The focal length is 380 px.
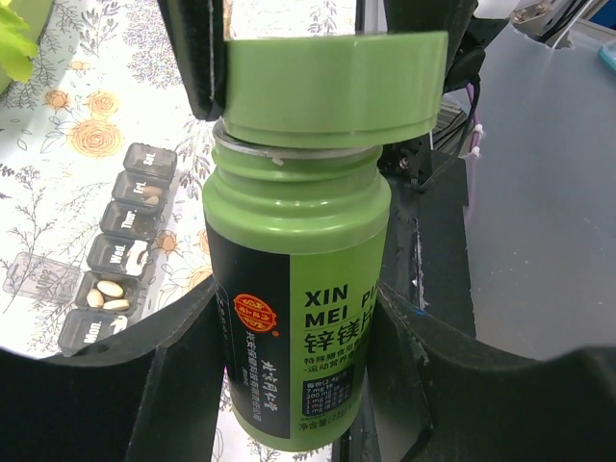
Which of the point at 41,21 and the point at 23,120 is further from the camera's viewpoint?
the point at 41,21

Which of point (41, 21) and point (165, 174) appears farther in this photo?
point (41, 21)

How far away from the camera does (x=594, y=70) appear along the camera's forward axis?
588 millimetres

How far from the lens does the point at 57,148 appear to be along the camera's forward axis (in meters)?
0.320

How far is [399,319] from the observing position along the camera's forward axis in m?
0.095

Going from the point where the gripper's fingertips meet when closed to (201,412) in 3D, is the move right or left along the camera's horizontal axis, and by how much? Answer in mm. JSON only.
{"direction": "left", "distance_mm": 26}

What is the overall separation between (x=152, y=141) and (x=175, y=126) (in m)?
0.028

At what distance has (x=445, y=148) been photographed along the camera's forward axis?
1.421 ft

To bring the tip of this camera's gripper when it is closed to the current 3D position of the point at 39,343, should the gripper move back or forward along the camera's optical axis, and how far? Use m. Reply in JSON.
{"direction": "forward", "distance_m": 0.110}

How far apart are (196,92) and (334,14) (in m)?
0.493

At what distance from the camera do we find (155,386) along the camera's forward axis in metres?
0.071

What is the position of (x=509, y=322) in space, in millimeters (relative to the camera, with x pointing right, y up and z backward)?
(201, -85, -360)

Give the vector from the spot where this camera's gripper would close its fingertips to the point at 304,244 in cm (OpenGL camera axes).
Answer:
(0.2, 1.6, 6.8)

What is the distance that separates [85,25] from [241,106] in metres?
0.419

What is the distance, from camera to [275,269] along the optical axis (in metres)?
0.085

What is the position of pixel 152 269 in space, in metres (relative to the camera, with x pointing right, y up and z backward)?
(-0.117, -0.028, -0.299)

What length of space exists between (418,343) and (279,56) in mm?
62

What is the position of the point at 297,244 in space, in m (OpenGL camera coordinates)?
(-0.001, -0.002, -0.081)

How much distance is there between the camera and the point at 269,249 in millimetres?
83

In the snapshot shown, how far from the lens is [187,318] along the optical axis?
0.096 meters

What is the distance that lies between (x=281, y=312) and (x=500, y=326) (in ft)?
1.098

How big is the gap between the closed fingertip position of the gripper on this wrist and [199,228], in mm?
194

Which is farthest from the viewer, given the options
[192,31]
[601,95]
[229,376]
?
[601,95]

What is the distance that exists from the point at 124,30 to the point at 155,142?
0.148m

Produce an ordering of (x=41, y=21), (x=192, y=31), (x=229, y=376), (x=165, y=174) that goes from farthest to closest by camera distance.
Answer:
(x=41, y=21) → (x=165, y=174) → (x=229, y=376) → (x=192, y=31)

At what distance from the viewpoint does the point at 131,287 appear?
0.925 feet

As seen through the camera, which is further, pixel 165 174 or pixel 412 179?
pixel 412 179
